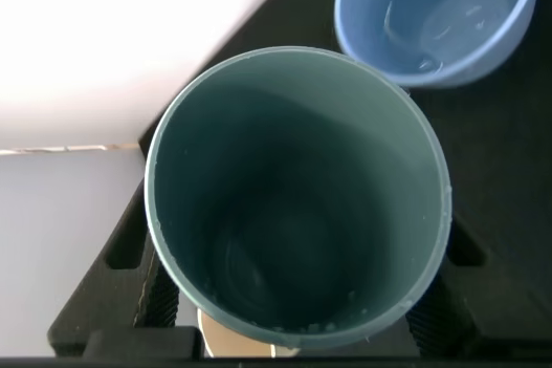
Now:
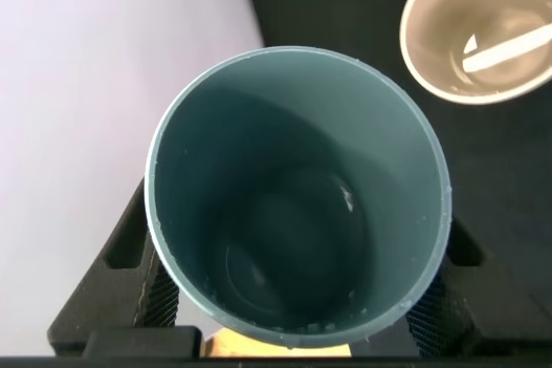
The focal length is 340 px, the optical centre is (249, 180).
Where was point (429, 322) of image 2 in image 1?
on the gripper
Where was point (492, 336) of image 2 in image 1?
on the gripper
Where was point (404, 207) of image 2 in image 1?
on the gripper
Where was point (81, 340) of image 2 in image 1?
on the gripper
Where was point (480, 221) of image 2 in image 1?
out of view
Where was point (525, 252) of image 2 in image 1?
out of view
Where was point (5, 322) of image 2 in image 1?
out of view
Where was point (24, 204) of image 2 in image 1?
out of view
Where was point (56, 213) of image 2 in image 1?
out of view
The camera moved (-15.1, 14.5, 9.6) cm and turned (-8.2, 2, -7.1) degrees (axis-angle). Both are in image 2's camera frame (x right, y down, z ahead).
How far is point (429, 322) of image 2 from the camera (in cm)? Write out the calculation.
Same point in image 1: it moves with the camera, so can't triangulate
Estimated depth ≈ 8.4 cm
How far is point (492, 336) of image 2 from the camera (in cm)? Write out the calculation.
Same point in image 1: it moves with the camera, so can't triangulate
Estimated depth ≈ 6.5 cm
